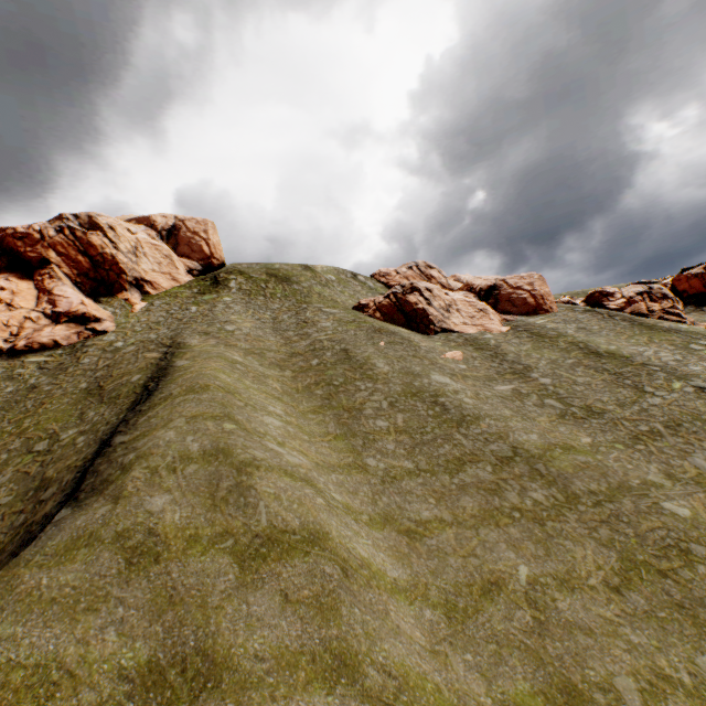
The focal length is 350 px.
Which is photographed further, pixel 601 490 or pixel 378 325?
pixel 378 325

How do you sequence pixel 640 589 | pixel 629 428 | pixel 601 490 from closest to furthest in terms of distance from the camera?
pixel 640 589 → pixel 601 490 → pixel 629 428

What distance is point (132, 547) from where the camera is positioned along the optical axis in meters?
10.8

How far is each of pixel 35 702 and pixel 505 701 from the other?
38.3 ft

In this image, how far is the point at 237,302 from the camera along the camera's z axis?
1734 inches

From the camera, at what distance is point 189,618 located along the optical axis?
945 cm

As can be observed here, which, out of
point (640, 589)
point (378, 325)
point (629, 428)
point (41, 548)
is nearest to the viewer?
point (41, 548)

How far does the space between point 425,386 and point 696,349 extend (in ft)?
81.4

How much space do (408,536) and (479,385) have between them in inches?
632

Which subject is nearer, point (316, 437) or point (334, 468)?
point (334, 468)

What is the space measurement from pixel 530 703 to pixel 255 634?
8.03m

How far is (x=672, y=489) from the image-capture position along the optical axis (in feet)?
57.7

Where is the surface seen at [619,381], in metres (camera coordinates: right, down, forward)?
(20.27, 2.14, 26.86)

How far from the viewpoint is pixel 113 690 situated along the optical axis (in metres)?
8.05

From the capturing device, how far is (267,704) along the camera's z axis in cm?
798

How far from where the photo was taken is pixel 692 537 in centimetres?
1509

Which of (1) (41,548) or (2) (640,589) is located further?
(2) (640,589)

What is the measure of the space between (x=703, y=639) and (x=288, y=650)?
45.2ft

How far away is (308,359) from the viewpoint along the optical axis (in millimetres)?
31609

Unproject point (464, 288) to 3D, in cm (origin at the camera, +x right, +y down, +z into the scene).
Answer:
(1524, -879, 4806)

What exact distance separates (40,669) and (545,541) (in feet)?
55.9

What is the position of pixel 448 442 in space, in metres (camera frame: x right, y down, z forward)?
(5.65, 5.32, 20.89)

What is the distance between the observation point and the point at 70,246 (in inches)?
1570
